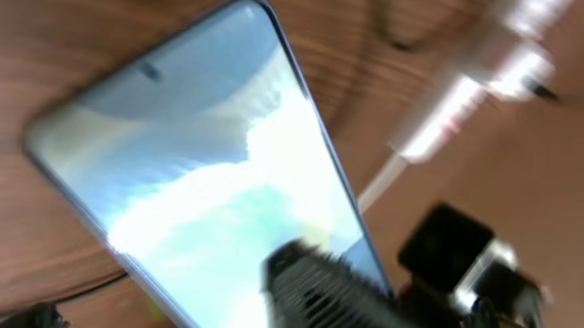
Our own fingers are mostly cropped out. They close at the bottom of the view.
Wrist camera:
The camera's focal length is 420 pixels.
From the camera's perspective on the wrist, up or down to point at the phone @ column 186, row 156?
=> Up.
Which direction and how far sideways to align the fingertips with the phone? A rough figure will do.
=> 1 inch left.
